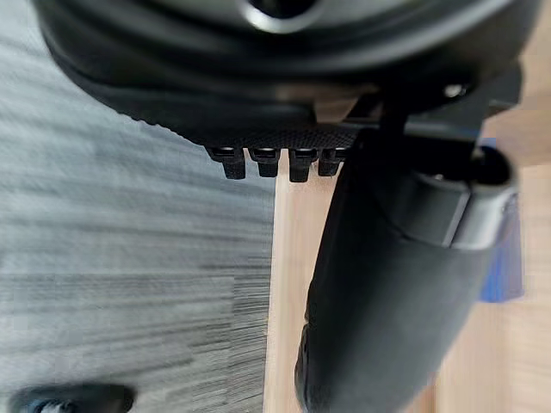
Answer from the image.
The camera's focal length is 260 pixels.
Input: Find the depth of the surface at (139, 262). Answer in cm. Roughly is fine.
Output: The surface at (139, 262) sits about 56 cm away.
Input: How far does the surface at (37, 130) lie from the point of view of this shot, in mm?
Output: Approximately 464 mm.
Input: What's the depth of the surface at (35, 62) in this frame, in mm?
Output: About 465 mm from the camera.
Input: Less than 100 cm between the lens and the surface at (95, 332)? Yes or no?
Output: Yes
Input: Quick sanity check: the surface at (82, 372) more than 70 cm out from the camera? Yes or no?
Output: No
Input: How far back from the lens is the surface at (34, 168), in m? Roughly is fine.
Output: It's roughly 0.46 m from the lens.
